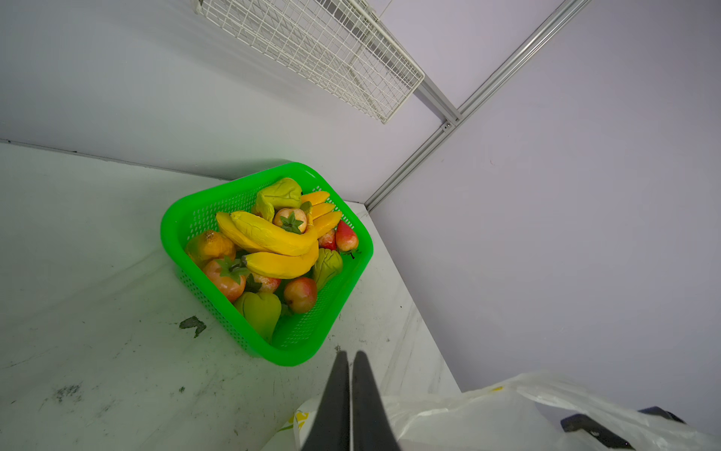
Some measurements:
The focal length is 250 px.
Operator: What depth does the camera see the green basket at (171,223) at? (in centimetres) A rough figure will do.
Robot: ~31 cm
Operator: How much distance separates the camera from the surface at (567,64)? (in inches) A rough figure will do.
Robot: ~24 in
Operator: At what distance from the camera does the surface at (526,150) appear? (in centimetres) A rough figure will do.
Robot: ~65 cm
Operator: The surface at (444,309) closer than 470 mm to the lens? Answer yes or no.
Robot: no
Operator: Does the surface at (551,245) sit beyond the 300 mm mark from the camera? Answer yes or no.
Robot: yes
